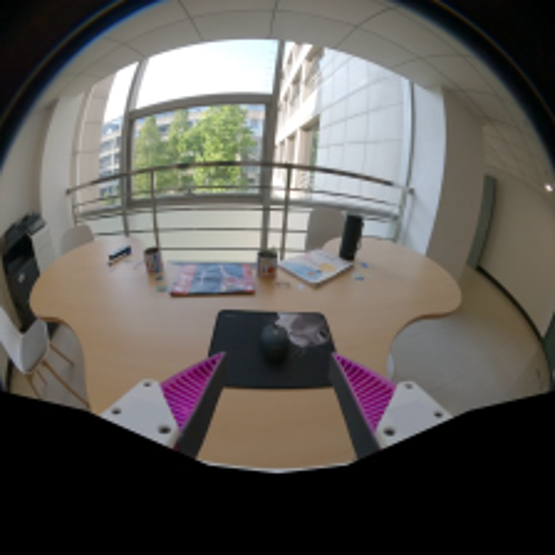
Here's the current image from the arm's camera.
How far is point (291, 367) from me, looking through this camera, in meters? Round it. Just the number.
0.44
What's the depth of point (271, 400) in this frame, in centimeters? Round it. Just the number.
37
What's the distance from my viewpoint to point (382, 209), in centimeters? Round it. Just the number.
218
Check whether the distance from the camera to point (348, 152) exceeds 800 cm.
no
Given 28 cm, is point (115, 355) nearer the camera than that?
no
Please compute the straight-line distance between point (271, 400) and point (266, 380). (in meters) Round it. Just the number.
0.05
